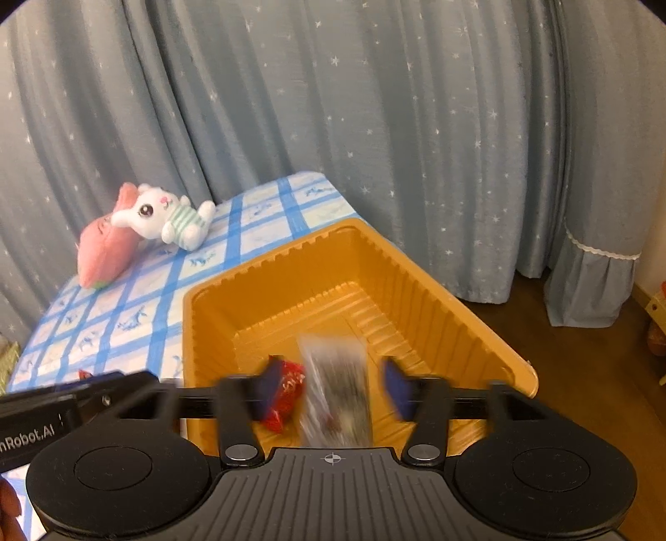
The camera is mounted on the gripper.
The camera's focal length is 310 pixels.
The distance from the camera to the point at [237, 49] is 0.56 meters.
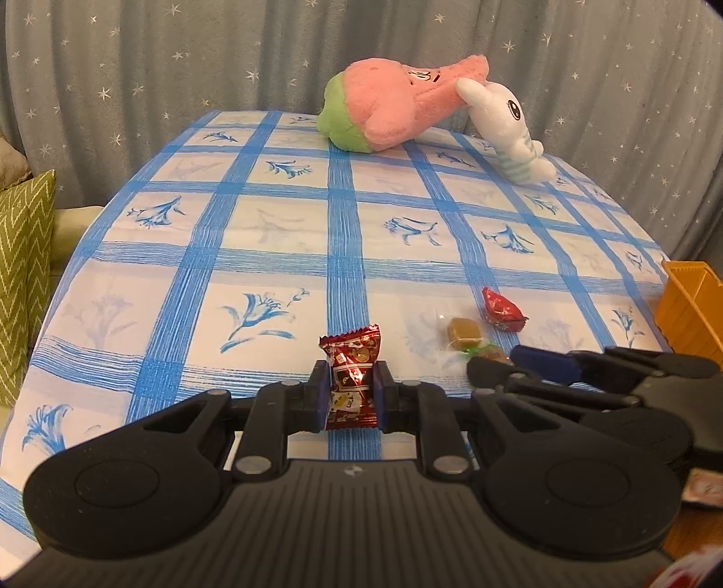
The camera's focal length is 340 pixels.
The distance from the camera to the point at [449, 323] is 0.23 meters.
